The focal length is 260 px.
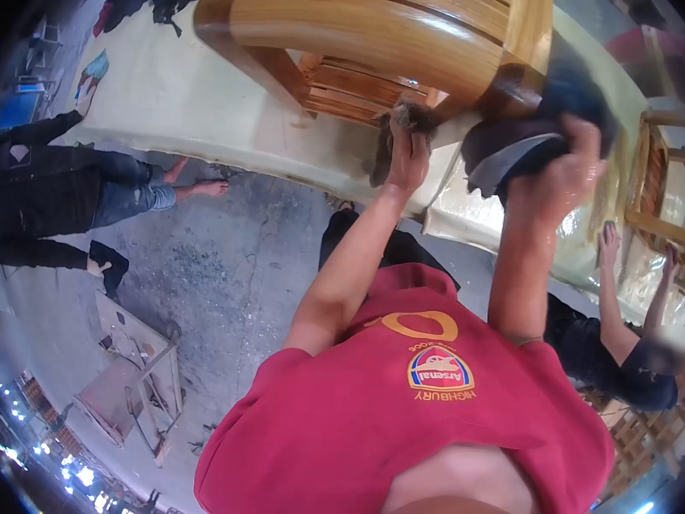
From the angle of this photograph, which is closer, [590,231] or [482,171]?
[482,171]

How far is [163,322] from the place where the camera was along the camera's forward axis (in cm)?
174.8

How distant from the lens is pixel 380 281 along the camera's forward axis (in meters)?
0.507

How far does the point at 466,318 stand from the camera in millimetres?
328

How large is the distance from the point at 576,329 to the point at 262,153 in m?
1.198

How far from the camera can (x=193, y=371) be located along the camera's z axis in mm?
1961

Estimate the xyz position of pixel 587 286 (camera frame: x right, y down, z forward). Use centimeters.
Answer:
(93.0, 11.3, 67.5)

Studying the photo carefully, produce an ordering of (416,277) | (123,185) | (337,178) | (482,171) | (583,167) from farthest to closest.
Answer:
(123,185)
(337,178)
(416,277)
(482,171)
(583,167)

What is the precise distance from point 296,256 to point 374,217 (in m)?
1.177

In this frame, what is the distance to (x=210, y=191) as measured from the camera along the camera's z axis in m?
1.376

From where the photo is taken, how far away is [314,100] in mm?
425

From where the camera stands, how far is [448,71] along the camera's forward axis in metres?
0.149

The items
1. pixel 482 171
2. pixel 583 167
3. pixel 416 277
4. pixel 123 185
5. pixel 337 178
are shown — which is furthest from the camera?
pixel 123 185

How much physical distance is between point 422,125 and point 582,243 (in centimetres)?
68.3

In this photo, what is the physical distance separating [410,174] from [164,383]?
8.099 ft

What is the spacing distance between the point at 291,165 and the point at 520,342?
1.977ft

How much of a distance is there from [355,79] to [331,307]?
413 mm

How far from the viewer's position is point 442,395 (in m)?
0.182

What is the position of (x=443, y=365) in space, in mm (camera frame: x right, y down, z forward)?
(94, 101, 219)

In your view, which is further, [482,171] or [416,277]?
[416,277]

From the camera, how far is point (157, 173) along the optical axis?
1164 millimetres

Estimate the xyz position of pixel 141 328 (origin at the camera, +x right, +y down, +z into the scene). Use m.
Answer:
(-1.664, 0.573, 1.645)
